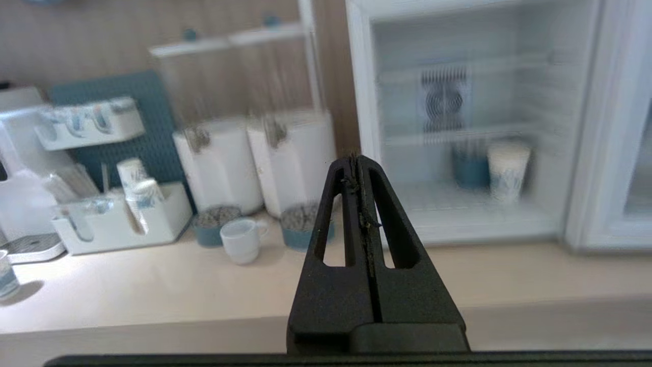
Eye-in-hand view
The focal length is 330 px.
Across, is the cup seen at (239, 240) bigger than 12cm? no
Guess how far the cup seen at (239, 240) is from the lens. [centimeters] approximately 66.5cm
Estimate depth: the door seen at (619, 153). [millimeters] approximately 490mm
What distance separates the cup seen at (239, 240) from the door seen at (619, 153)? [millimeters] approximately 659mm
